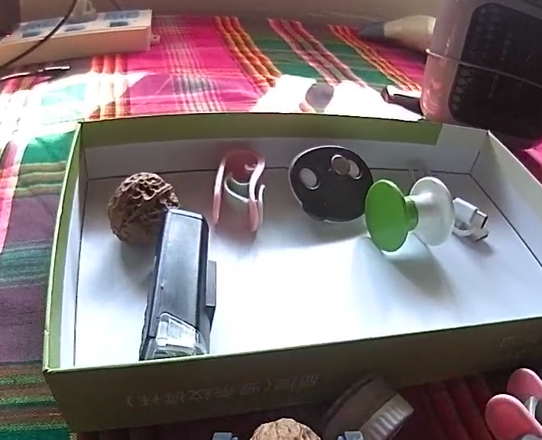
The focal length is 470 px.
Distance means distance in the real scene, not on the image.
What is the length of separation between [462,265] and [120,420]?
174 mm

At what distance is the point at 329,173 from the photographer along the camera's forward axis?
23.1 centimetres

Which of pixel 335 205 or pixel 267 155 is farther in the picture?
pixel 267 155

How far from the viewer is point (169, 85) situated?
0.34 m

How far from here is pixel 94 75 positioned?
0.35m

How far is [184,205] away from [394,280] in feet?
0.34

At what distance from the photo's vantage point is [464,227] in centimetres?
23.5

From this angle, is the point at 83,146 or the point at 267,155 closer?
the point at 83,146

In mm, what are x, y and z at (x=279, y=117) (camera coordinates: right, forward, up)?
(4, 241, 54)

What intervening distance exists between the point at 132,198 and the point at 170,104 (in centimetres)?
15.1

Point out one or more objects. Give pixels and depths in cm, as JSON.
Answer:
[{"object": "green-edged cardboard box", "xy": [257, 393], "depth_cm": 13.3}, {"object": "black disc", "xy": [329, 180], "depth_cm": 22.9}, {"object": "pink clip", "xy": [239, 188], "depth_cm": 22.1}, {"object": "green-and-white spool", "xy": [410, 213], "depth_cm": 20.1}]

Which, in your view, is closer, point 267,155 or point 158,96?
point 267,155

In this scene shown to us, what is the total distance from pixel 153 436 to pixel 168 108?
0.23 meters

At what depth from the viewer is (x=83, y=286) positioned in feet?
0.58

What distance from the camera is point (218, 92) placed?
1.106 ft

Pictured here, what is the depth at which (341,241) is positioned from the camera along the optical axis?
0.721 feet

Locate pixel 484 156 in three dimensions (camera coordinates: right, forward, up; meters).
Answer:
(0.135, 0.280, 0.046)

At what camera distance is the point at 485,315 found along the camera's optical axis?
197mm
